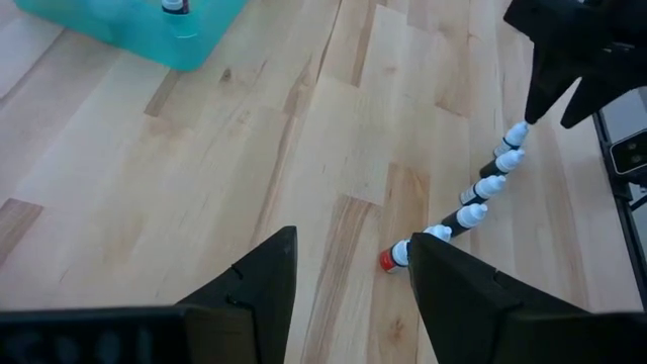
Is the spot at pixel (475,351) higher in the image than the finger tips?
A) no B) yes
A)
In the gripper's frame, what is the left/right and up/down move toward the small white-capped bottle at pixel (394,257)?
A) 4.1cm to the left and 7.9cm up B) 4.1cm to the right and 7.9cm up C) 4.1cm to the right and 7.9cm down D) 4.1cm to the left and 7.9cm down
C)
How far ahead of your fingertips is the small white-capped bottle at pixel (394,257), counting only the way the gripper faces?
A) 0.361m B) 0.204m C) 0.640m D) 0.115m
D)
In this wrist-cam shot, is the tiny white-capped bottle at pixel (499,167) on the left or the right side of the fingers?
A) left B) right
B)
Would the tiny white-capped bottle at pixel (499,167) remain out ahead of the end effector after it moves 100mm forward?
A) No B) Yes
B)
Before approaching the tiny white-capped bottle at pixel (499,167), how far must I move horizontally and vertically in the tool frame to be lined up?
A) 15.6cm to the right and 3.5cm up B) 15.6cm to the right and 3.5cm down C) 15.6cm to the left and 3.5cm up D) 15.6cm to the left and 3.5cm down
B)
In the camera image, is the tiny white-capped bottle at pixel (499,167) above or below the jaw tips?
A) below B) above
B)
